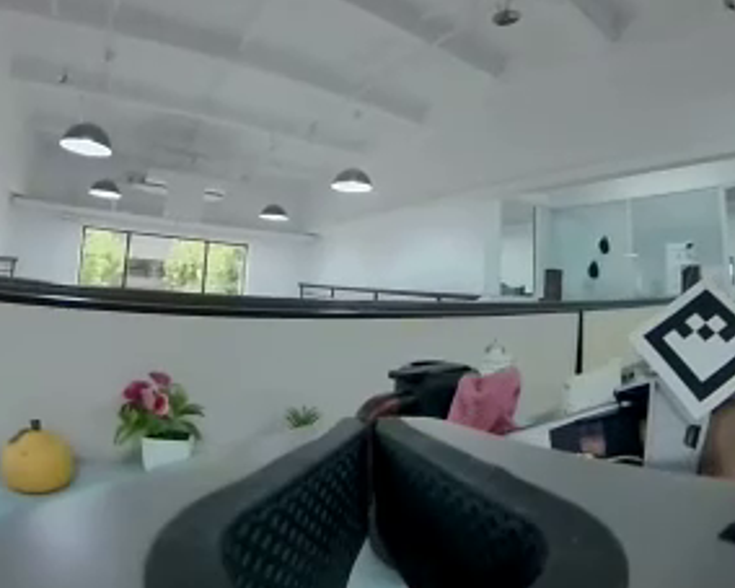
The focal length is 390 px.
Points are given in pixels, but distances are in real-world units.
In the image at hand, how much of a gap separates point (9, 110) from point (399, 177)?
18.601 feet

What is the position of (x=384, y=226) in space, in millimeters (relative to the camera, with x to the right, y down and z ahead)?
(264, -1046, 6009)

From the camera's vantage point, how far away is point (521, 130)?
410.7 cm

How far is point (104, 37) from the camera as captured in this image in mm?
3100

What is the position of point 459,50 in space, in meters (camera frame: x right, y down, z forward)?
(1.008, -2.580, 3.616)

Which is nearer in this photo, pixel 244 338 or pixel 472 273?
pixel 244 338

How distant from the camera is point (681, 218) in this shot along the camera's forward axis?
4057mm

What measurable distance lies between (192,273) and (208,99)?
8.165 ft

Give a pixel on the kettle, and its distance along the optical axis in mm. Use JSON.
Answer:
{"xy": [425, 387], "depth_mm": 384}

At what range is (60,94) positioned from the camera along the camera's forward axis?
149.08 inches

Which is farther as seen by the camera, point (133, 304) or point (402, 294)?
point (402, 294)

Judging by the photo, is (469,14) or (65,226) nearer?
(469,14)

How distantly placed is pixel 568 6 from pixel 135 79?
491.8 centimetres

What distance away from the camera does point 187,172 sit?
5.611m

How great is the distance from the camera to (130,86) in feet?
13.195

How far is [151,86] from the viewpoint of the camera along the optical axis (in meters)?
4.154

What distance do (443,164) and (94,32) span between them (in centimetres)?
453.5

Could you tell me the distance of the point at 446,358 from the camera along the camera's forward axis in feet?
3.012
